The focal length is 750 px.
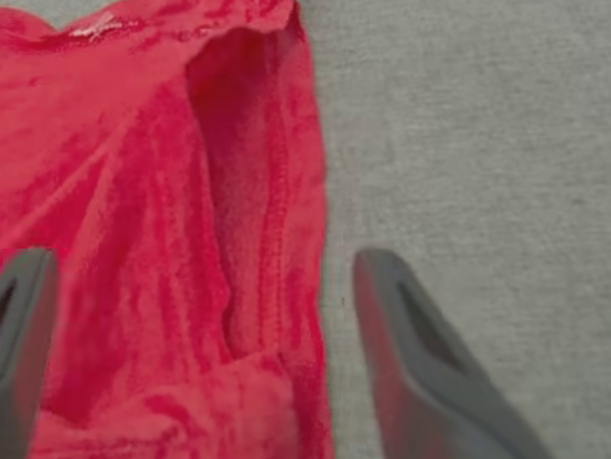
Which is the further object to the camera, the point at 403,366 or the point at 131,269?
the point at 131,269

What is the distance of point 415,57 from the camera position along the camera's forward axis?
0.834 ft

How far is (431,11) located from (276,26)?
0.191 ft

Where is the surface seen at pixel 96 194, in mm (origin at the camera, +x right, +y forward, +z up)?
(-56, 195, 10)

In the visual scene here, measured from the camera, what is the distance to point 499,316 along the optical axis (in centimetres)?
18.8

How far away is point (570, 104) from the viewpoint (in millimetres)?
233

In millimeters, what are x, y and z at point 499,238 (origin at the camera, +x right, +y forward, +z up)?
(49, 203, -2)

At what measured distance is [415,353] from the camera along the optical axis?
0.088m

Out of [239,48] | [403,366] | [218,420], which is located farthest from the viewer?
[239,48]

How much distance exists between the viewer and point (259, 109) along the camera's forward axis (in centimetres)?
23.8

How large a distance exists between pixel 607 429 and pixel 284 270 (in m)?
0.082

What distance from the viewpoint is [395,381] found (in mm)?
87

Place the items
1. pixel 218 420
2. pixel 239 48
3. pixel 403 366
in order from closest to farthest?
pixel 403 366
pixel 218 420
pixel 239 48

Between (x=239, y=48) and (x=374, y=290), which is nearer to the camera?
(x=374, y=290)

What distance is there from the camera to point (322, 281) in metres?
0.199

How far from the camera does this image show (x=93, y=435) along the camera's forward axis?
6.59 inches

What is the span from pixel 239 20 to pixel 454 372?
189 millimetres

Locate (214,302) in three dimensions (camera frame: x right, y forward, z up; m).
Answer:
(-0.024, 0.191, -0.019)

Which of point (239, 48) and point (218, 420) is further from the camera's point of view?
point (239, 48)

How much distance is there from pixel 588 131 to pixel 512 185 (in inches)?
1.22

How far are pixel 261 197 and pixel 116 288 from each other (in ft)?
0.167

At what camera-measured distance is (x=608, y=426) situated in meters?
0.171

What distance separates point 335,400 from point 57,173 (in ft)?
0.365
